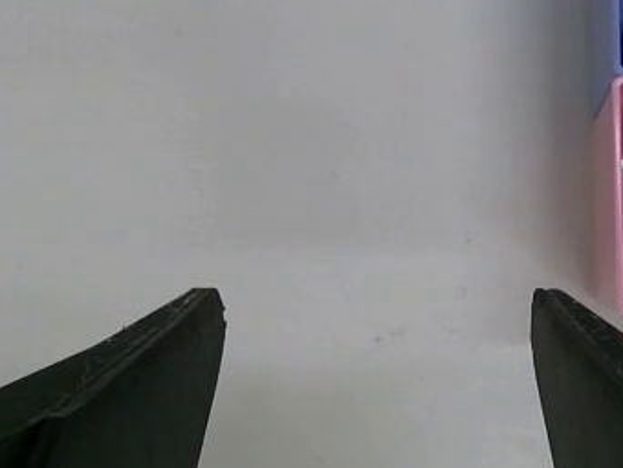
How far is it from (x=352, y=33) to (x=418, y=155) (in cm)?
6.1

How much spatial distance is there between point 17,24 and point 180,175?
112 millimetres

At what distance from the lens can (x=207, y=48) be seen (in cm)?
32.8

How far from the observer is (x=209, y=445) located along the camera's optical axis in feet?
1.030

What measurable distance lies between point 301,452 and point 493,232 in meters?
0.122

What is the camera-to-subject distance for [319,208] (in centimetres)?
30.9

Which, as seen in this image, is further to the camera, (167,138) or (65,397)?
(167,138)

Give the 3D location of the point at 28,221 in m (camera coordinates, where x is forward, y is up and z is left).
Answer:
(0.345, 0.006, 0.128)

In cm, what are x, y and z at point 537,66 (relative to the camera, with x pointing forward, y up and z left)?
(28.8, 6.9, -9.4)

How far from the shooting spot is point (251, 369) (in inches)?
12.26

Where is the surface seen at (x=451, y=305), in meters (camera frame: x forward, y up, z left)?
(0.291, -0.029, -0.058)

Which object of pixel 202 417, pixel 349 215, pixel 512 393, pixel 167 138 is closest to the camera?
pixel 202 417

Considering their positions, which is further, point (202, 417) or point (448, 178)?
point (448, 178)

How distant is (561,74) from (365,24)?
86mm

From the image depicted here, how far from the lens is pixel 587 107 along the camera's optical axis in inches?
11.07

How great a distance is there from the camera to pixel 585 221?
0.913ft

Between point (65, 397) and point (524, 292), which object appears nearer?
point (65, 397)

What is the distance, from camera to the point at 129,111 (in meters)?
0.336

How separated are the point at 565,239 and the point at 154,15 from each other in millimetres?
208

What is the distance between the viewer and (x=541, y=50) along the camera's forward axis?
288 millimetres

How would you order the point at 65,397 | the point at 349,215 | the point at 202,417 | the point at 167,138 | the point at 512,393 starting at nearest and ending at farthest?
1. the point at 65,397
2. the point at 202,417
3. the point at 512,393
4. the point at 349,215
5. the point at 167,138

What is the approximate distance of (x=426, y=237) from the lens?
0.295 metres

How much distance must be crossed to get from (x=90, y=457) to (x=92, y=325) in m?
0.250
